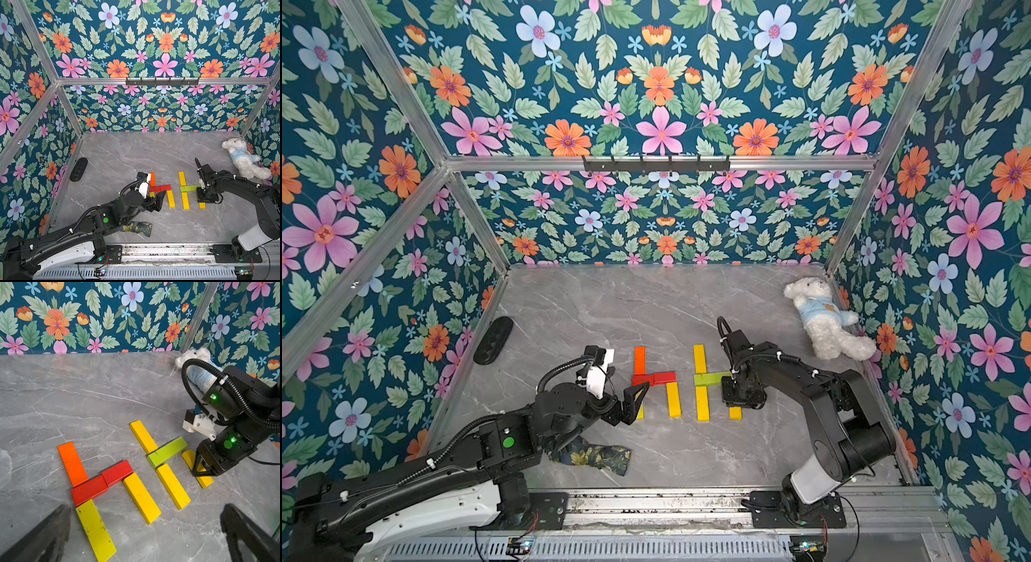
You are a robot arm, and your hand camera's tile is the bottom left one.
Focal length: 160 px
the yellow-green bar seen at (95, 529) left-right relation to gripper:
left
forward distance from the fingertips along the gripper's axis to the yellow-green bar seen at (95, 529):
4 in
